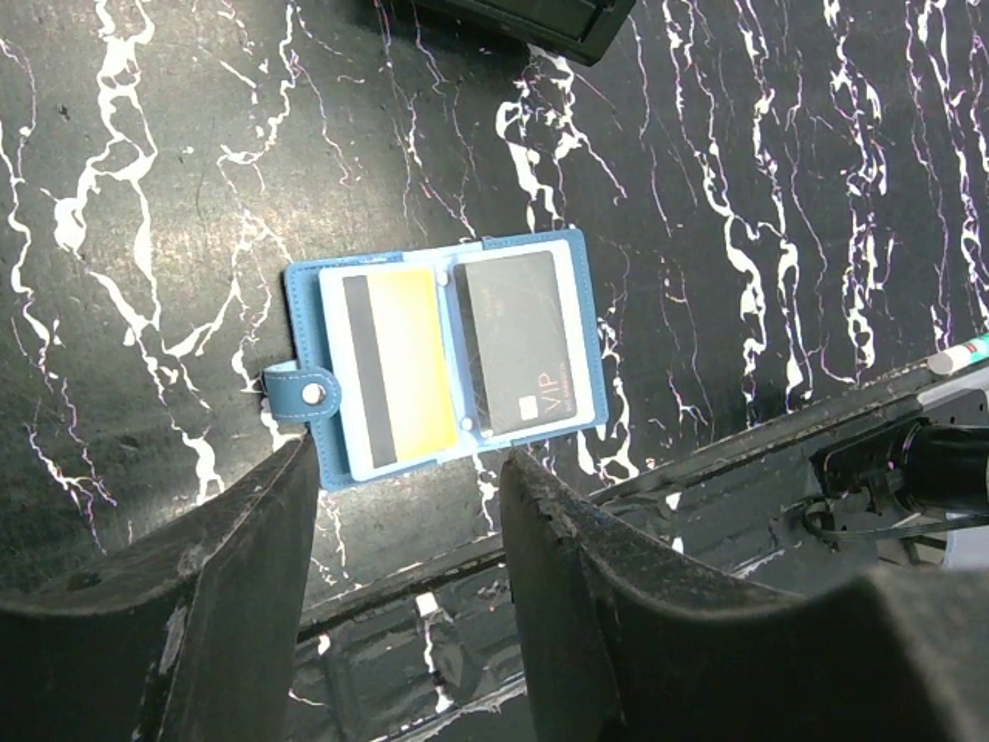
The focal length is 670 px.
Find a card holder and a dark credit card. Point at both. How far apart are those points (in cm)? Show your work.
Card holder: pixel (302, 385), depth ≈ 27.1 cm
Dark credit card: pixel (510, 308), depth ≈ 32.8 cm
Gap in the image plane ≈ 10.0 cm
Depth gap = 32.8 − 27.1 = 5.7 cm
Distance = √(gap in the image plane² + depth gap²) = √(10.0² + 5.7²) = 11.5 cm
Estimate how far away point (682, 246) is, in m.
0.397
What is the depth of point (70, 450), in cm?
26.3
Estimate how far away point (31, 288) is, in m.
0.258
